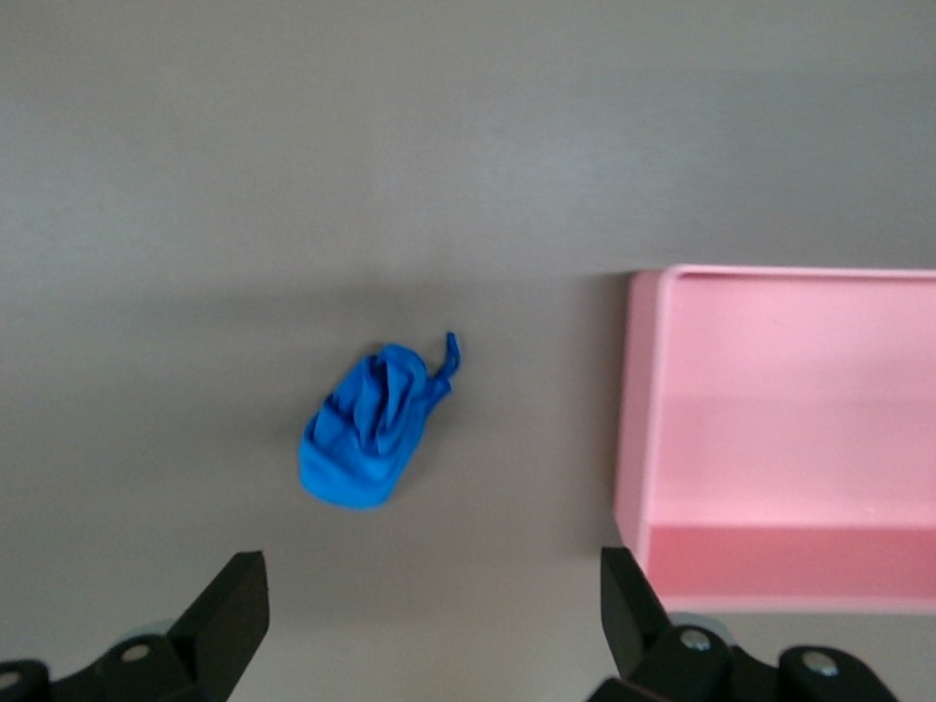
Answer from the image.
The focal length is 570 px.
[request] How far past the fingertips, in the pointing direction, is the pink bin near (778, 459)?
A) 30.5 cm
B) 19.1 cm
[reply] A
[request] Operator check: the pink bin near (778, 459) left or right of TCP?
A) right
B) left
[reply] A
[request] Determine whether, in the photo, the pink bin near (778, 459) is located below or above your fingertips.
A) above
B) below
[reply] A
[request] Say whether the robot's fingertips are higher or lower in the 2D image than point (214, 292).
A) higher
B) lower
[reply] B
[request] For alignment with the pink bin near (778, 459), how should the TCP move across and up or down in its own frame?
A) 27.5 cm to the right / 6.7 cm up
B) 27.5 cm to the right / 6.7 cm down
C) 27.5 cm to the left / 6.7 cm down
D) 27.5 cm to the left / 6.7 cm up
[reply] B
